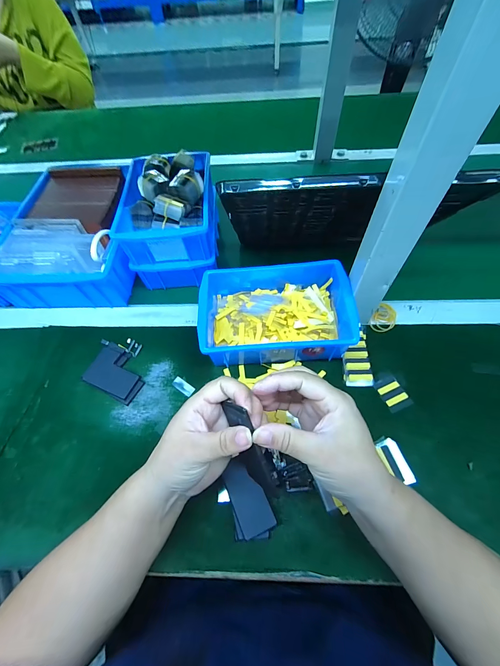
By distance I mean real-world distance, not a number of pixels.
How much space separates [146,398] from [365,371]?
300 millimetres

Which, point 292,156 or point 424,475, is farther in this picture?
point 292,156

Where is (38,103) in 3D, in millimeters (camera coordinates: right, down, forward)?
(-758, -821, 993)

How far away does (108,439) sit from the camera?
356 millimetres

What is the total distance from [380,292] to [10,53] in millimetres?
1259

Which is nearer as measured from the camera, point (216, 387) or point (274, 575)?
point (216, 387)

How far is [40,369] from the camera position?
1.341 ft

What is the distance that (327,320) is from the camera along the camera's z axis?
1.274 ft

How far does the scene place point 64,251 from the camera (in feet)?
1.422

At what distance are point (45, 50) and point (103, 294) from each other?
1088 millimetres

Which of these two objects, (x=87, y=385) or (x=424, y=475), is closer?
(x=424, y=475)

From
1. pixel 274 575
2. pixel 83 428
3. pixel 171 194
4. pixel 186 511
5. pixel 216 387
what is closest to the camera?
pixel 216 387

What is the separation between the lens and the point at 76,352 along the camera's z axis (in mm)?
416

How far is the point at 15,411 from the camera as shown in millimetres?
377

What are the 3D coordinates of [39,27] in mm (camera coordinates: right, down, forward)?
(-666, -967, 880)

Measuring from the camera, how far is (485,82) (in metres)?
0.172

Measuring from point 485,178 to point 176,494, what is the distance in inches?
16.36

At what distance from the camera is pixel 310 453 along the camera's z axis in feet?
0.663

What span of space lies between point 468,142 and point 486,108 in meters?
0.020

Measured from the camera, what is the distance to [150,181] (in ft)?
1.331

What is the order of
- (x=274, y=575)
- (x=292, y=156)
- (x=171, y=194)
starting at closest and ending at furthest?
1. (x=274, y=575)
2. (x=171, y=194)
3. (x=292, y=156)

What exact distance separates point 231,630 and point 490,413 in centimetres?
36.9

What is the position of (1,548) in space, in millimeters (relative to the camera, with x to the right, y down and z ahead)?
(-273, 236, 305)
